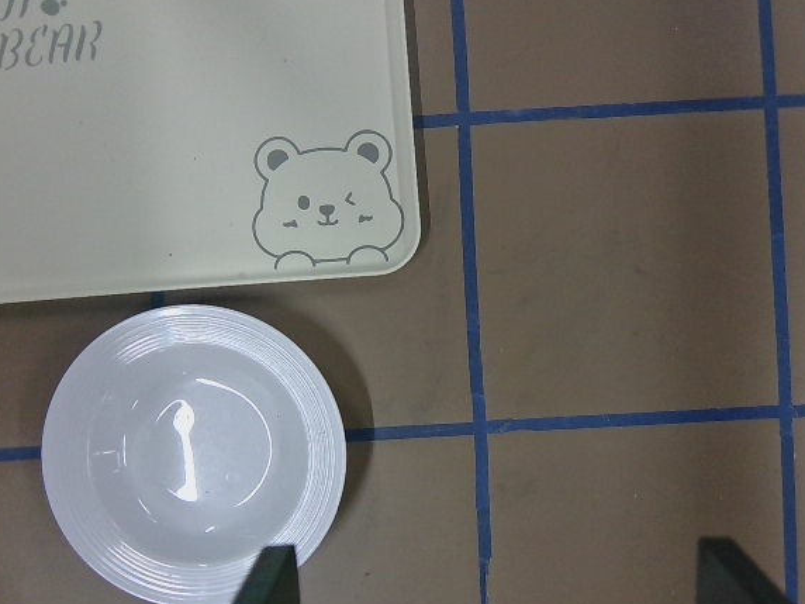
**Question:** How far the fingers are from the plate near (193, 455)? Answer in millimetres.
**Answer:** 404 millimetres

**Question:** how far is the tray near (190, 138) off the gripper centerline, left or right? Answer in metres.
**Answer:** 0.208 metres left

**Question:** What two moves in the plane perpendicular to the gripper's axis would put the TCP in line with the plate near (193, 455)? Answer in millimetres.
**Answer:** 207 millimetres left, 78 millimetres down

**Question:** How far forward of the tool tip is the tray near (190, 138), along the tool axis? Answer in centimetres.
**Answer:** 35.4 centimetres

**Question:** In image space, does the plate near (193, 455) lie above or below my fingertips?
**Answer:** above

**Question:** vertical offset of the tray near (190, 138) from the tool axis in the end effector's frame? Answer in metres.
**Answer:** 0.164 metres up

